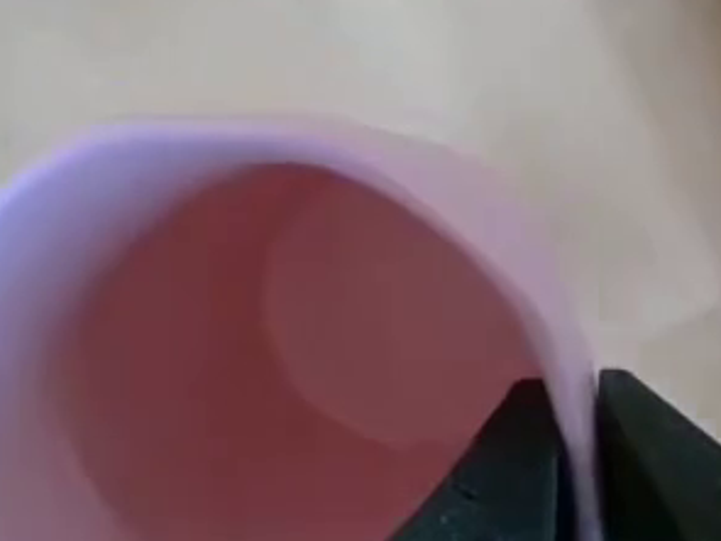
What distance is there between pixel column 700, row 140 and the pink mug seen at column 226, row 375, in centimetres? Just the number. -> 16
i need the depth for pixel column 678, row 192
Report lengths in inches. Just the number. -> 9
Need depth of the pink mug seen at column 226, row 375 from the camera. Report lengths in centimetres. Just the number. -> 16
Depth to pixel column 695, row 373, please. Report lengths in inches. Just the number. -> 9
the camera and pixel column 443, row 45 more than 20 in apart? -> No
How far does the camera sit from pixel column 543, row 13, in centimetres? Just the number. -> 23
